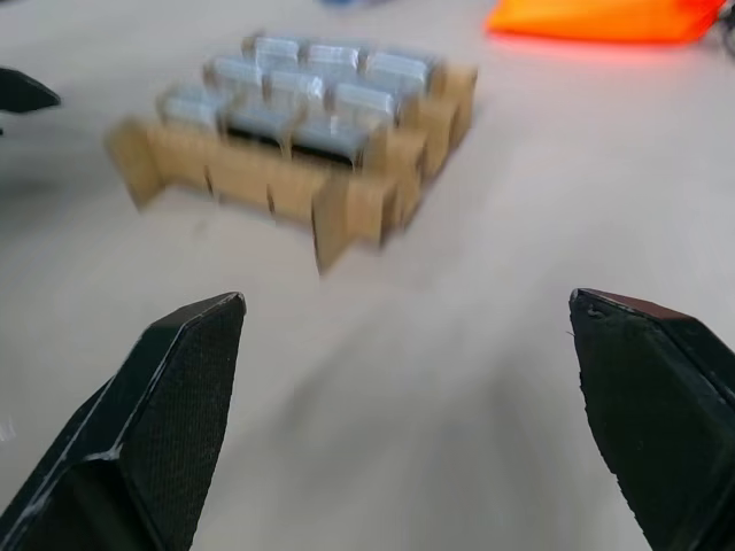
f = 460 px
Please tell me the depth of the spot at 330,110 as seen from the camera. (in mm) ~279 millimetres
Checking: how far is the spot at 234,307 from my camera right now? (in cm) ~9.6 centimetres
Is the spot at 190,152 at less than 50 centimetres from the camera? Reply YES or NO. YES
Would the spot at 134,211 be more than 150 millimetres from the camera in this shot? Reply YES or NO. YES
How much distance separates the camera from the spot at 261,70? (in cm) ~30.3 centimetres
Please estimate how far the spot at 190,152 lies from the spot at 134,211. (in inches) ~2.4 inches
